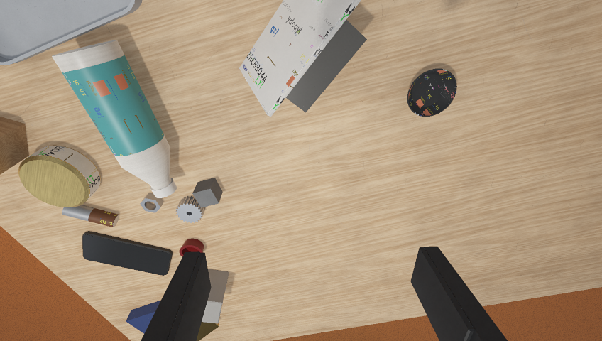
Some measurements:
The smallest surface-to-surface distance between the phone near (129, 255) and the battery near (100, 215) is 3.8 centimetres.
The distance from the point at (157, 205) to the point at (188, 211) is 4.6 centimetres.
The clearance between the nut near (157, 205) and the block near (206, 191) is 6.6 centimetres.
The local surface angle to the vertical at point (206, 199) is 90°.
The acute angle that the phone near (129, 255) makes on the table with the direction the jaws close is 21°.
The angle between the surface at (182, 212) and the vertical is 89°.
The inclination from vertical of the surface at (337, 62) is 90°.
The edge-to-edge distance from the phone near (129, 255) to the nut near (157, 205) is 8.8 centimetres.
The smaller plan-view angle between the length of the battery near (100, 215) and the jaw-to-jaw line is 22°.
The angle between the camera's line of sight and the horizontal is 57°.
